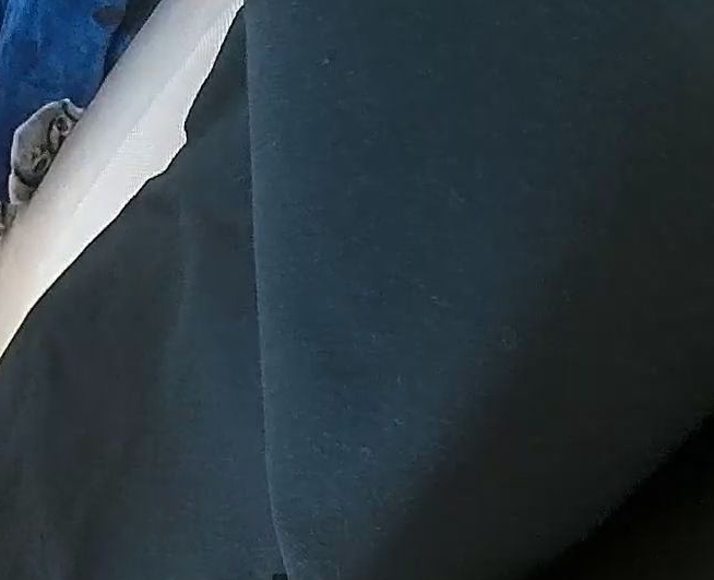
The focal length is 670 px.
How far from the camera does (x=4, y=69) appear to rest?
517 millimetres

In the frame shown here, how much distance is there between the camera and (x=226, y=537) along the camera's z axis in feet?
0.511

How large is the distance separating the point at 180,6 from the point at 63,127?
198mm

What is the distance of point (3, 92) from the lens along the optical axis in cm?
53.0

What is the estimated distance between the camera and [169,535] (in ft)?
0.568

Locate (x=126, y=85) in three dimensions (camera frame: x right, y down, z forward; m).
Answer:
(-0.163, -0.155, 0.457)

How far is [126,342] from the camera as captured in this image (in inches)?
8.82

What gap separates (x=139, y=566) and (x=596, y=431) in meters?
0.147

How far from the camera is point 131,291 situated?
232 millimetres

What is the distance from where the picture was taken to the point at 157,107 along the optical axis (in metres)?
0.362

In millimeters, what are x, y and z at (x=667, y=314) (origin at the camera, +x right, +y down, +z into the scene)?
(41, 2, 82)

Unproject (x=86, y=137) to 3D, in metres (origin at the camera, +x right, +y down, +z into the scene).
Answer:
(-0.209, -0.129, 0.495)

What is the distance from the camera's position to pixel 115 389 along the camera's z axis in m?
0.219

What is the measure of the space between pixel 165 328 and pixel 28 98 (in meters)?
0.432

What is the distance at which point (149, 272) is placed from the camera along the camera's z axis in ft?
0.750
